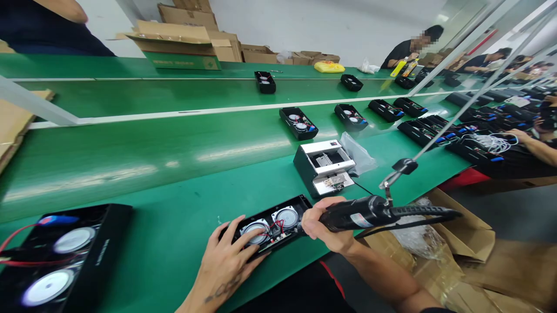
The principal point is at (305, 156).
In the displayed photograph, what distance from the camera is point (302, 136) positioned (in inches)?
22.58

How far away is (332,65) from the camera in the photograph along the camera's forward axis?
47.05 inches

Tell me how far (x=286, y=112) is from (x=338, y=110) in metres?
0.30

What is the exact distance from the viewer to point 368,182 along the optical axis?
52.1 centimetres

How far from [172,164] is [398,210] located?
651mm

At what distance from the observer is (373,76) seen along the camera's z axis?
4.827 ft

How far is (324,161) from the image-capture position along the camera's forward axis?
400mm

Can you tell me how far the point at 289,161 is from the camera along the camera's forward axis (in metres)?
0.51

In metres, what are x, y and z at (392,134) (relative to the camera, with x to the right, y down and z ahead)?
(0.472, -0.158, 0.745)

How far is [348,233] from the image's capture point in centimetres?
21.0

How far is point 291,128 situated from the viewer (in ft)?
1.92

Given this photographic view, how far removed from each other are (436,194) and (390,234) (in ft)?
1.96

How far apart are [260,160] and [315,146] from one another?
0.23m

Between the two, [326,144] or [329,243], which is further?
[326,144]

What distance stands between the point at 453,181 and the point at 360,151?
4.877ft

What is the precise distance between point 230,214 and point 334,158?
37.3 cm

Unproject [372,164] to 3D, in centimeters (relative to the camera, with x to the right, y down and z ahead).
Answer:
(17.8, 2.9, 36.5)

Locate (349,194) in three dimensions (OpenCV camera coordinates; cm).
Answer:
(15.0, 17.7, 47.6)

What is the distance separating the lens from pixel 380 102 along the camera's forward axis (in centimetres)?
88.5

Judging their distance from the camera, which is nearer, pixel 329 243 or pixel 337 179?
pixel 329 243
